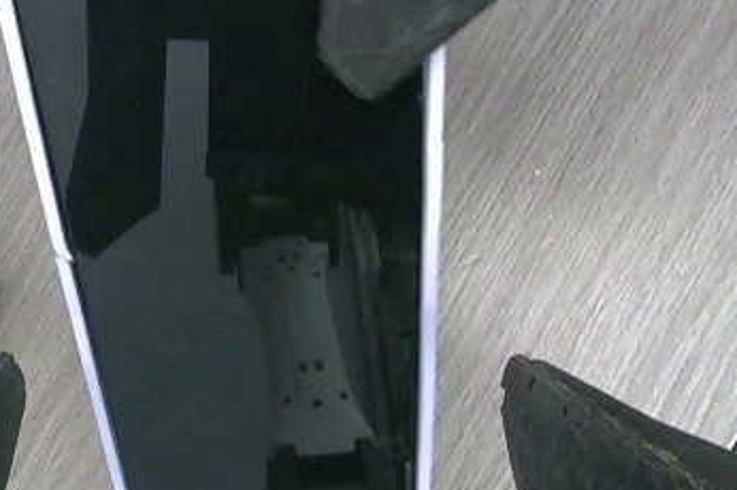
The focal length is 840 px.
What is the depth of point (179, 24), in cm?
14.0
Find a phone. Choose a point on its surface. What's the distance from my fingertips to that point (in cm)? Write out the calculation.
Where the fingertips would meet: at (259, 373), depth ~ 14.9 cm
Phone: at (241, 211), depth ~ 15.8 cm
Ahead = object depth - fingertip depth = 15.8 - 14.9 = 0.9 cm
Right of the fingertips ~ -0.4 cm
Down from the fingertips ~ -2.9 cm
Total distance = sqrt(ahead**2 + right**2 + down**2) = sqrt(0.9**2 + (-0.4)**2 + (-2.9)**2) = 3.1 cm
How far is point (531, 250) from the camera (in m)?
0.315
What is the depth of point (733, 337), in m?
0.297
